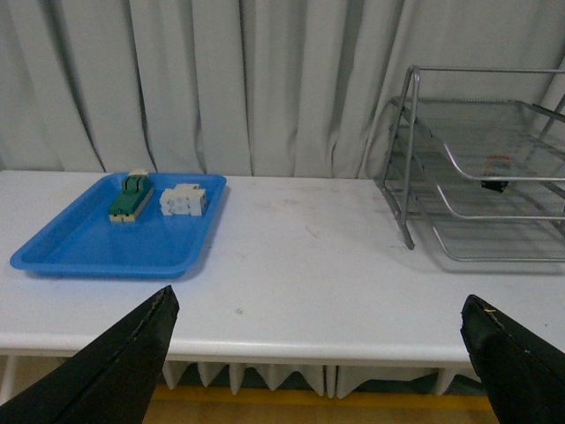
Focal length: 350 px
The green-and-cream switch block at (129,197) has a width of 57 mm.
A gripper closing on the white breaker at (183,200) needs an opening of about 82 mm.
